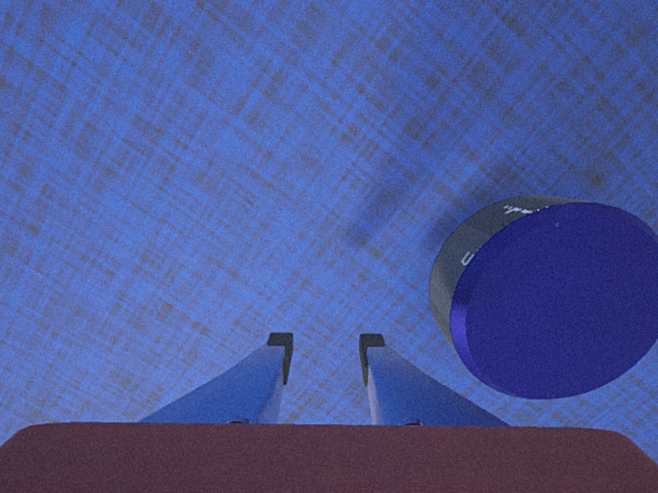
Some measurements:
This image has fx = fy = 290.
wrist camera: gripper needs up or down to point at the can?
Up.
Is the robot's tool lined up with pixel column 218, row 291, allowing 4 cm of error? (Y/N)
N.
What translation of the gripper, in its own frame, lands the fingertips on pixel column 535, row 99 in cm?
8.8 cm to the right, 9.4 cm up, 3.4 cm forward.
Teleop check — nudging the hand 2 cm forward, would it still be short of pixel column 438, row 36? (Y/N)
Y.
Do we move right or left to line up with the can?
Right.
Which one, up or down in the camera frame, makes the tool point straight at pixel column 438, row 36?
Up.
